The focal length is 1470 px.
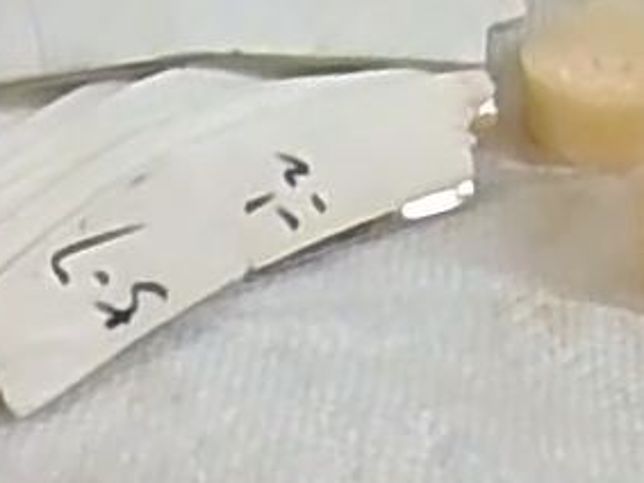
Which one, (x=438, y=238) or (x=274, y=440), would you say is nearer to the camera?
(x=274, y=440)

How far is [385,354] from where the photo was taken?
0.349 m

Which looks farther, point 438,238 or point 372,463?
point 438,238

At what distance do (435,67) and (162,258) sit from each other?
0.093 metres

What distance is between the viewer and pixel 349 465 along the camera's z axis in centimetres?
32.1

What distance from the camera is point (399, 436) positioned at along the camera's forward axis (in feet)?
1.072

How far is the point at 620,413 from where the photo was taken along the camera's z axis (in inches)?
13.16

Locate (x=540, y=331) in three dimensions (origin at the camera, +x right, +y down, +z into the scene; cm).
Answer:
(5.1, 2.1, 35.4)

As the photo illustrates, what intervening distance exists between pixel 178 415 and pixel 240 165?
0.063m

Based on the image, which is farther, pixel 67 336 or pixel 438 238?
pixel 438 238

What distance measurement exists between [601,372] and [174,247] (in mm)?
103

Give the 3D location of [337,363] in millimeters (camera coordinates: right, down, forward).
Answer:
(4, 28, 346)

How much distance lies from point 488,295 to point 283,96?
2.80 inches

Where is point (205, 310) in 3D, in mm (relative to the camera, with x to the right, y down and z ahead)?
(-28, 17, 353)

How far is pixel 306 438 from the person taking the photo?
1.074 feet

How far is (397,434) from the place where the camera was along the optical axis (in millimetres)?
327

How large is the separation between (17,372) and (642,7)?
0.232 m

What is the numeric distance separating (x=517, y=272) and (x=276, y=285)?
0.059 m

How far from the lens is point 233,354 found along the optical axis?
13.74 inches

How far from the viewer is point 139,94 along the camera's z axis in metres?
0.367

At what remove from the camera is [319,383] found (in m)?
0.340
